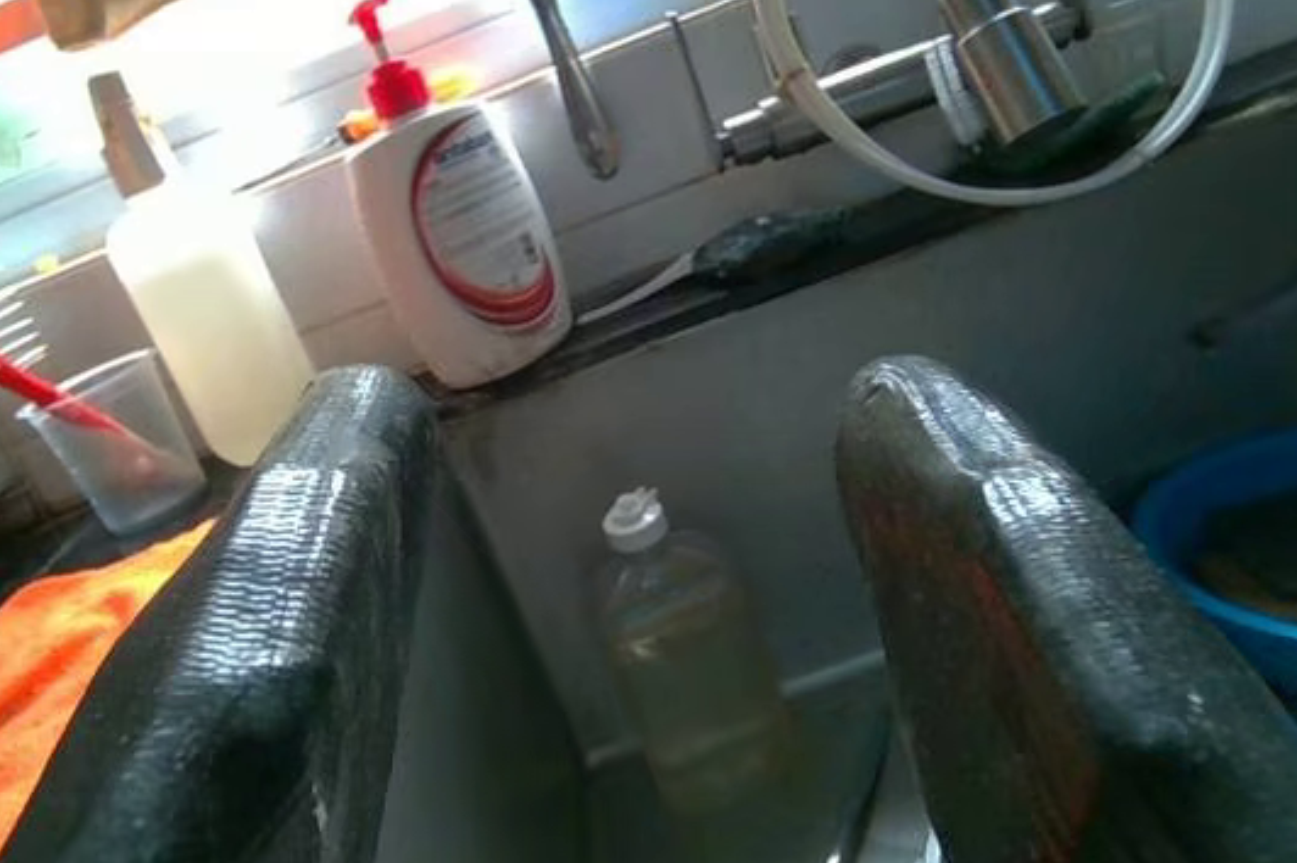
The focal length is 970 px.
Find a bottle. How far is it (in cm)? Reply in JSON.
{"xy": [683, 657], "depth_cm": 45.9}
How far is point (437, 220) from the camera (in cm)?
45.8
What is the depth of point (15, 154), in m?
0.600
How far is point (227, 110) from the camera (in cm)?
58.9
